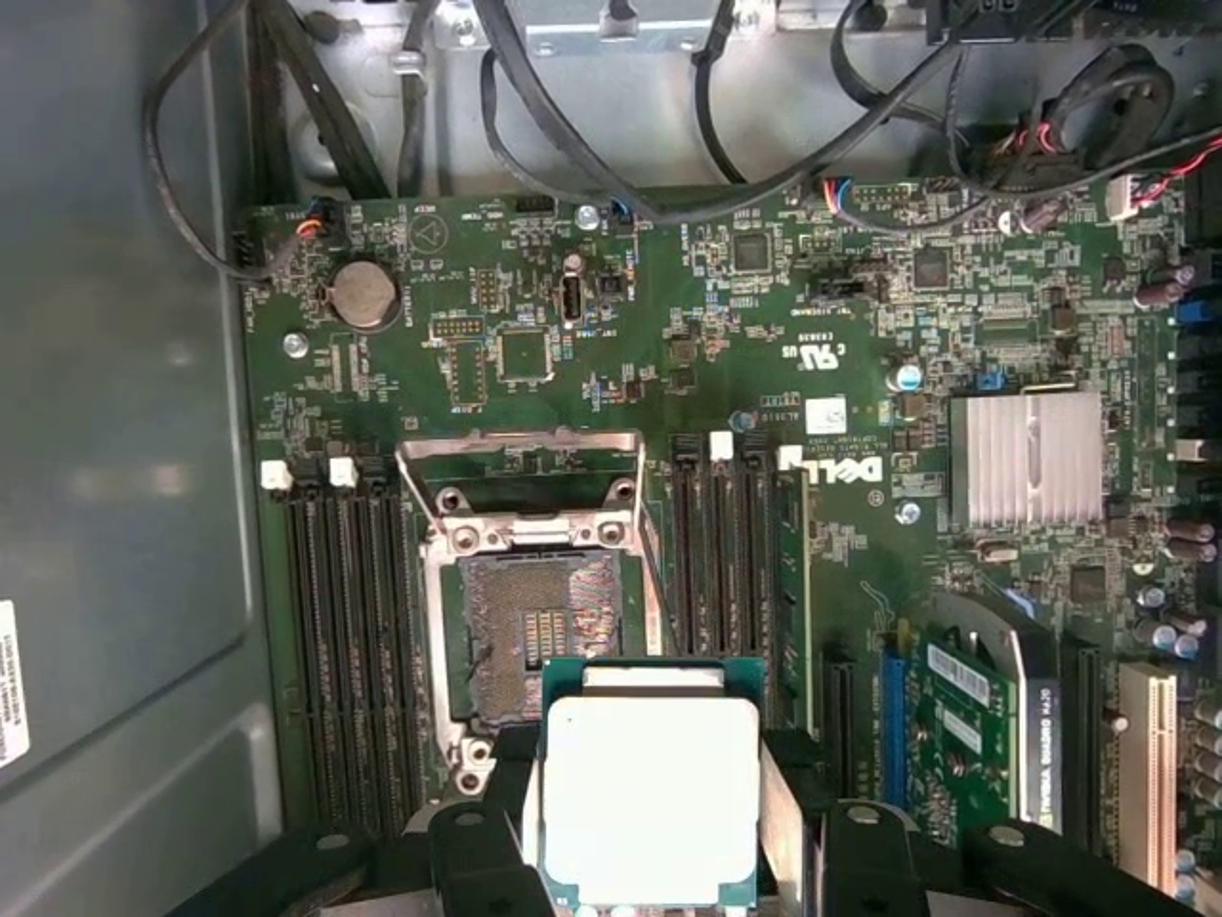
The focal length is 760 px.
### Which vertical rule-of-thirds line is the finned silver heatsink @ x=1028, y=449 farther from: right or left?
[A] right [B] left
[B]

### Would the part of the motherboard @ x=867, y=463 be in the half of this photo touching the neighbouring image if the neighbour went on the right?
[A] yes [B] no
[A]

